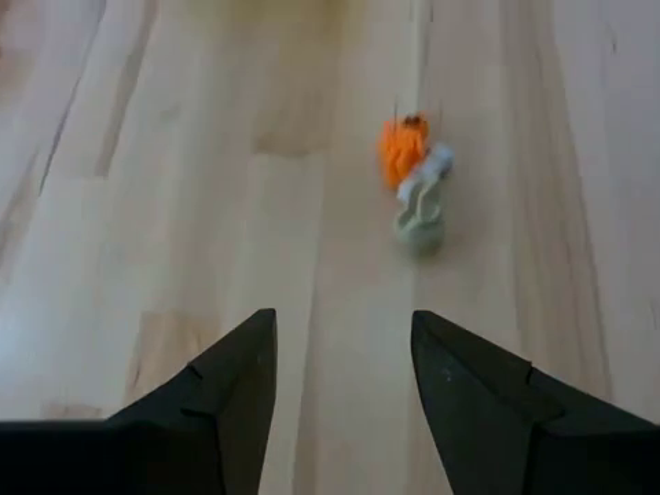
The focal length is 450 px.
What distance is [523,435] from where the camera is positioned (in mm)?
62

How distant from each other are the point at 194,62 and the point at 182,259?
5.25 inches

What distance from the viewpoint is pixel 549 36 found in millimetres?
245

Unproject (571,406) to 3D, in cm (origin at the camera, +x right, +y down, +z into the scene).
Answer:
(3.4, 2.2, 6.4)

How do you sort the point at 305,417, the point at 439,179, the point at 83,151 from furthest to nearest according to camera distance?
the point at 83,151
the point at 439,179
the point at 305,417

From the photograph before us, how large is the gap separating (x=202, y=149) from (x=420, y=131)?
0.401 feet

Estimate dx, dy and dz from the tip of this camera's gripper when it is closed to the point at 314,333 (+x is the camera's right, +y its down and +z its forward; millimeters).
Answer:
(-11, 19, 95)

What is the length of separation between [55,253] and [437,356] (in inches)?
9.18

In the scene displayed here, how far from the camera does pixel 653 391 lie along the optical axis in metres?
0.177

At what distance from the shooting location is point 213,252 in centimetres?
22.7

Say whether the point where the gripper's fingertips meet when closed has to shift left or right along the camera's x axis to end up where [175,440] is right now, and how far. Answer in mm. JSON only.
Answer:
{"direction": "left", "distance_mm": 19}

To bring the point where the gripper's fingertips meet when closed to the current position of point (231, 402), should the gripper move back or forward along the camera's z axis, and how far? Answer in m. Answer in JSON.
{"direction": "back", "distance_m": 0.047}

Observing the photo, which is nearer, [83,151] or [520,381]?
[520,381]

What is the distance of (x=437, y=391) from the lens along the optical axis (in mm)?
90

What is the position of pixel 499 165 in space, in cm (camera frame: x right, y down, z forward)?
(8.2, -4.0, 22.1)

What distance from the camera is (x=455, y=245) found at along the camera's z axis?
21.0 cm

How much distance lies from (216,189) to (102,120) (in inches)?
3.92

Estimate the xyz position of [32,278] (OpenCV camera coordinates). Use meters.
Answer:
(-0.166, 0.017, 0.238)

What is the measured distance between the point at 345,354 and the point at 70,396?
137 mm

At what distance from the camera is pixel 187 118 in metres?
0.262

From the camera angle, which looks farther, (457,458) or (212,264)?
(212,264)

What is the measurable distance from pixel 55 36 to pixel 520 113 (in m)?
0.316

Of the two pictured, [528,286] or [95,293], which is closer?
[528,286]

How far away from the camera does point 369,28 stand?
0.873 feet

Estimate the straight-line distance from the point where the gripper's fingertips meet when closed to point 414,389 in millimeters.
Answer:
95

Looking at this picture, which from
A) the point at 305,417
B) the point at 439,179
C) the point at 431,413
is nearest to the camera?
the point at 431,413

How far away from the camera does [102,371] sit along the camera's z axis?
0.696 feet
